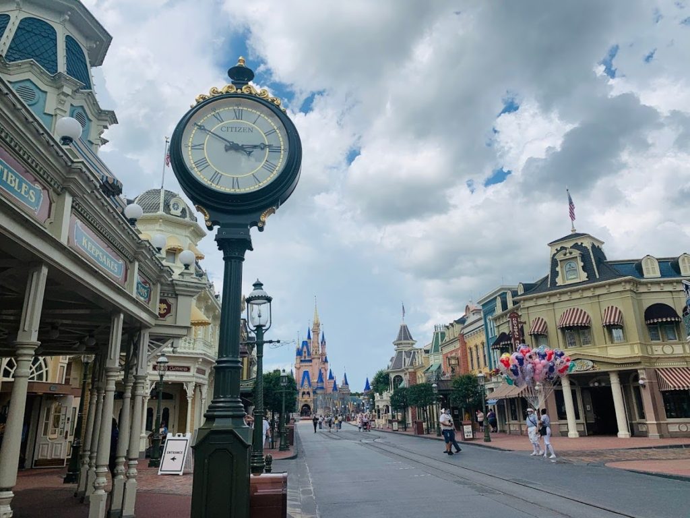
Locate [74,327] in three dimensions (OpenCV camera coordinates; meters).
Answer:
(-5.24, 1.32, 9.96)

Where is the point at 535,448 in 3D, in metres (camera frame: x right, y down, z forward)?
(7.27, 7.25, 19.66)

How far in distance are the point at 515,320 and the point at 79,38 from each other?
96.6 ft

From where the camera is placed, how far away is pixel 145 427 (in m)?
28.6

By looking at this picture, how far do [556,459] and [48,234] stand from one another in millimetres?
17160

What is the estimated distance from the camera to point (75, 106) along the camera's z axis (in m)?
11.4

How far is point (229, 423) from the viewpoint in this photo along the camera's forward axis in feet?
16.6

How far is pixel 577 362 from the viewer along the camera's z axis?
31.1 metres

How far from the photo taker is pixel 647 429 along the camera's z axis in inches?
1121

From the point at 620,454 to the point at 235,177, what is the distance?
18887mm

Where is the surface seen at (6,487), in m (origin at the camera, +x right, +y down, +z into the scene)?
(-3.03, 2.05, 4.61)

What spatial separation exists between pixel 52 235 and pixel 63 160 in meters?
0.80

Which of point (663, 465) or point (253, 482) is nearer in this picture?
point (253, 482)

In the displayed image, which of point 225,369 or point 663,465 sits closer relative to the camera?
point 225,369

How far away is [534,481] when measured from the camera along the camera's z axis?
12.2m

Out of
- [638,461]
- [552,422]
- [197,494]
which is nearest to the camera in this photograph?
[197,494]

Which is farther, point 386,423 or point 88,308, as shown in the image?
point 386,423

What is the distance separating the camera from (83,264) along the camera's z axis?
19.9 ft

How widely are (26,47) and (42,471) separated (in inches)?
521

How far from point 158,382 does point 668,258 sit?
31.5 metres

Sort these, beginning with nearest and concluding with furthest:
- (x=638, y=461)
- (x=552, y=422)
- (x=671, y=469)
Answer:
(x=671, y=469)
(x=638, y=461)
(x=552, y=422)

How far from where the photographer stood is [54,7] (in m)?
12.4

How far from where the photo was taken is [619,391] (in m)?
29.9
